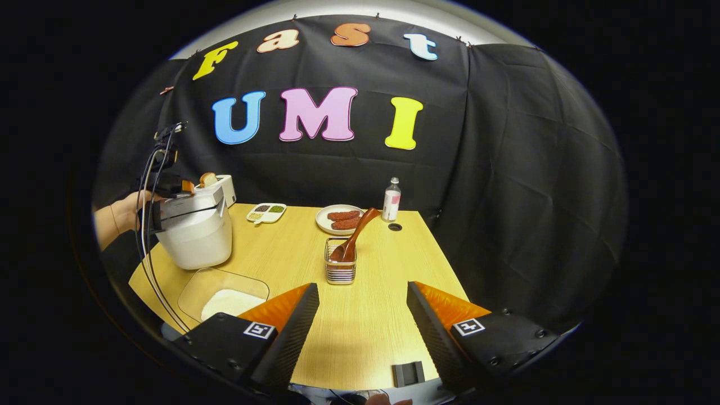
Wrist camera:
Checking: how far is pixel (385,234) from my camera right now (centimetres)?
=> 65.2cm
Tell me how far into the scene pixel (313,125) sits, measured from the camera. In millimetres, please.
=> 732mm
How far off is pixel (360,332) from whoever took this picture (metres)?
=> 0.283m
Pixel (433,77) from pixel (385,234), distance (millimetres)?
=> 932mm
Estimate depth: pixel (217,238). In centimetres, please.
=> 36.9cm
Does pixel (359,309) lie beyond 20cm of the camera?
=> Yes
